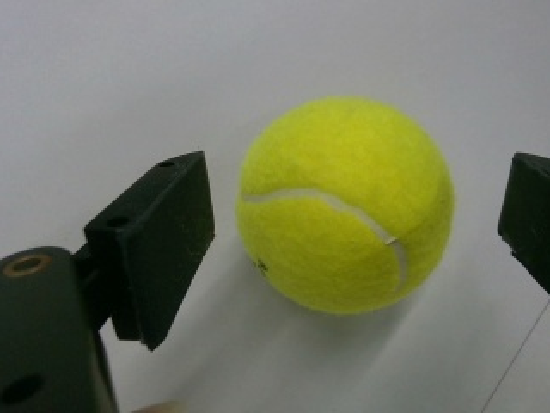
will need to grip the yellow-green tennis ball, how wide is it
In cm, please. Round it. Best guess: 6 cm.
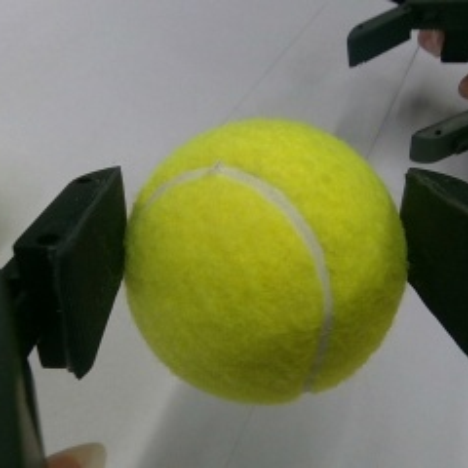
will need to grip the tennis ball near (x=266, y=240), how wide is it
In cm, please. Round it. Best guess: 7 cm.
